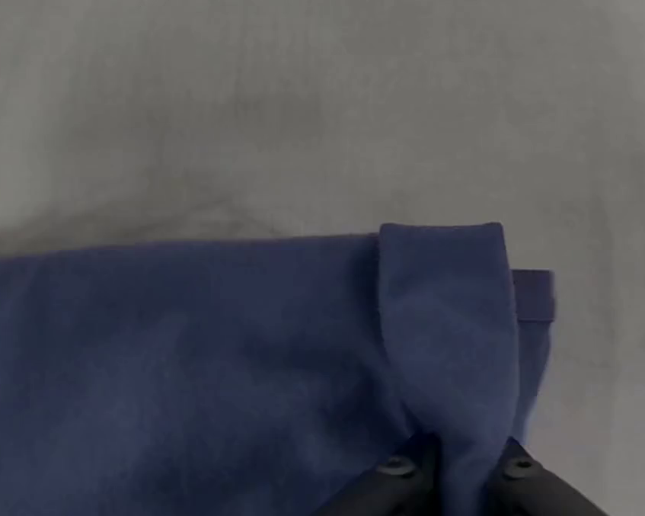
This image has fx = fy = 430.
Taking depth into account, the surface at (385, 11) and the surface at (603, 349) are 184 mm apart.
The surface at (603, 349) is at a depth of 163 mm.
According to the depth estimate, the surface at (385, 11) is 171 mm from the camera.
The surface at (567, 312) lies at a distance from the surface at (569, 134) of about 88 mm.
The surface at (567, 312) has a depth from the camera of 162 mm.
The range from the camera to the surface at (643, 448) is 160 mm.
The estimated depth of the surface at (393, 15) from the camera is 171 mm.
